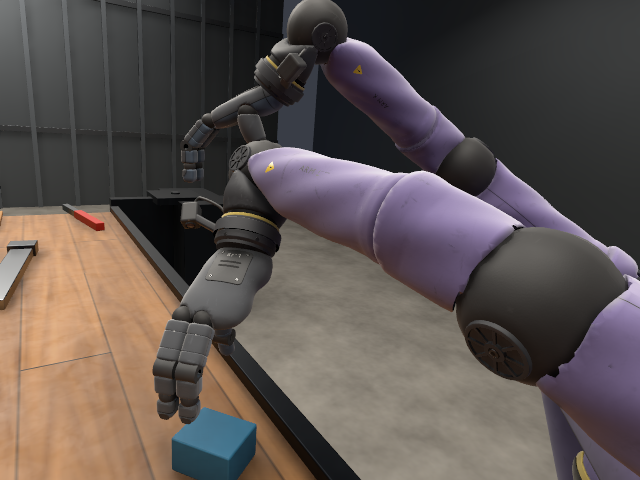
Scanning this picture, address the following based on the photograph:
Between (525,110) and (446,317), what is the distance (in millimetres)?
2966

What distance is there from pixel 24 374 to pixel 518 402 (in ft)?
6.727

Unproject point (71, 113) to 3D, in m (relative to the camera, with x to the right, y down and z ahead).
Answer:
(-2.914, -1.483, 4.986)

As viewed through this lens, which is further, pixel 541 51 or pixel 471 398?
pixel 541 51

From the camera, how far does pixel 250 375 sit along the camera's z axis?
1.671 feet

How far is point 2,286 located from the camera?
70.1 cm

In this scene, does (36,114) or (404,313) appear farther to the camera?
(36,114)

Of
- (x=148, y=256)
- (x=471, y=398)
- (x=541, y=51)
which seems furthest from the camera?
(x=541, y=51)

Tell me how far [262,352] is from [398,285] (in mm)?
1498

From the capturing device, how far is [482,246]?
24.2cm

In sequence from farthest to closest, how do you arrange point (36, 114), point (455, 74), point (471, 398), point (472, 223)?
point (455, 74)
point (36, 114)
point (471, 398)
point (472, 223)

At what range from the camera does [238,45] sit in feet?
19.292

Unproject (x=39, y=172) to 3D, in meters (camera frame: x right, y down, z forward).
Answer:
(-3.273, -0.788, 4.961)

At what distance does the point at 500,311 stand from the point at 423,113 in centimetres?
40.3

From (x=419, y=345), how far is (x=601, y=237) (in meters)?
2.780

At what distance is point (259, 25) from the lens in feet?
19.452

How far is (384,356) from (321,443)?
197.7cm

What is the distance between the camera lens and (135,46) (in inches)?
204.90

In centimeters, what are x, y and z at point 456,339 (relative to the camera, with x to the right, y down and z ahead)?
(82.3, 60.0, 256.5)

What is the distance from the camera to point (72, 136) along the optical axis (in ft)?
16.567

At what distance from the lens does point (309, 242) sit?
4.452m

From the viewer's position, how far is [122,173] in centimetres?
548.7

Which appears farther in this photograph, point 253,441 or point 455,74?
point 455,74
